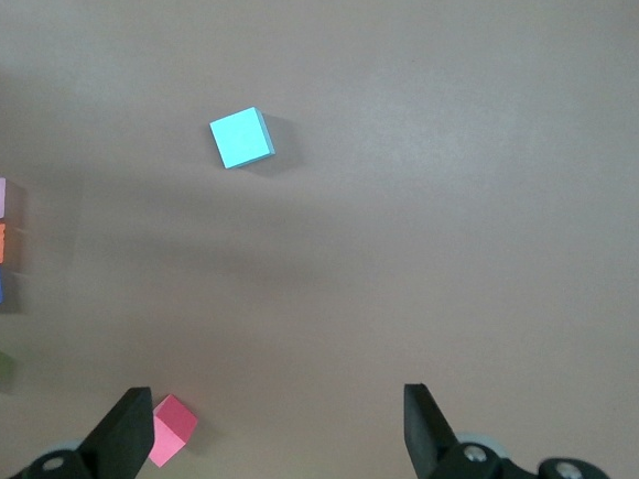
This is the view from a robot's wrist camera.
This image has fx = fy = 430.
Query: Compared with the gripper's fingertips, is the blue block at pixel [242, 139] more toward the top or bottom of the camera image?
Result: The blue block at pixel [242, 139] is closer to the top edge than the gripper's fingertips.
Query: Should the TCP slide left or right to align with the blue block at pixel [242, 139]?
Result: From what I can see, left.
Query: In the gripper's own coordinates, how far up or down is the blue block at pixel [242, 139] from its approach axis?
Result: Move the gripper 13.4 centimeters up.
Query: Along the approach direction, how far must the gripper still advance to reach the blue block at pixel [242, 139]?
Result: 37.6 centimeters forward.
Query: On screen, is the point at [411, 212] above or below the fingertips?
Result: In the image, the point at [411, 212] is above the fingertips.
